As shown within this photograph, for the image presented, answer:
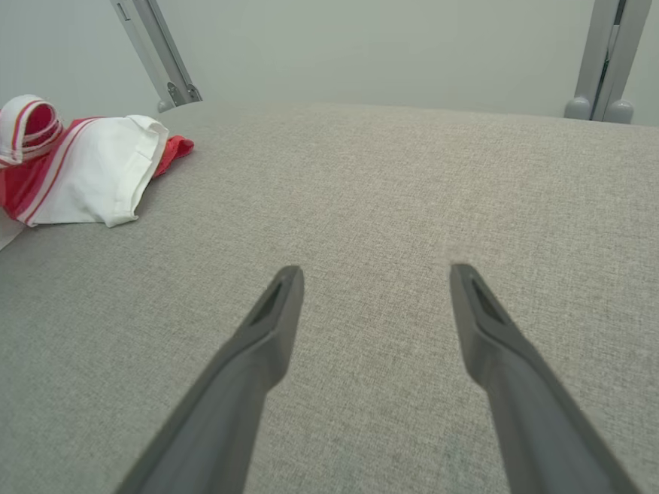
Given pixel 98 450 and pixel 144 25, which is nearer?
pixel 98 450

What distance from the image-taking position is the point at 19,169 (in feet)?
1.19

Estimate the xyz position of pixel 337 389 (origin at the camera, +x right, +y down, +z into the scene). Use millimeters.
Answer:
(4, 73, 189)

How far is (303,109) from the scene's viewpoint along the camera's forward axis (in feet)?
1.54

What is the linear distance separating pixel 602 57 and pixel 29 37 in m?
1.03

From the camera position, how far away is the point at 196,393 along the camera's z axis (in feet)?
0.23

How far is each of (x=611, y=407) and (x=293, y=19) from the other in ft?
2.88

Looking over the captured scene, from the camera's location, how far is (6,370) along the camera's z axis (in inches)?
10.46

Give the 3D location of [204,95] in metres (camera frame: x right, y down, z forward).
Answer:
(-0.356, -0.436, 1.086)

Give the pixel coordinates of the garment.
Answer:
(77, 171)

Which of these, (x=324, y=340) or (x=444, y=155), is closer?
(x=324, y=340)

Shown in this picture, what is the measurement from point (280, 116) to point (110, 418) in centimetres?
36.3

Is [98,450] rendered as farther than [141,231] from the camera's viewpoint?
No

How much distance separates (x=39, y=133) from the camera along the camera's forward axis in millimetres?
353

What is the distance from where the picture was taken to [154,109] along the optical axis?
96.8 centimetres

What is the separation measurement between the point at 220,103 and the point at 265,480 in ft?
1.67

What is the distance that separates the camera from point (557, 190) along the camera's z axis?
0.25m

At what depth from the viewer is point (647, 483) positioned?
0.13 meters
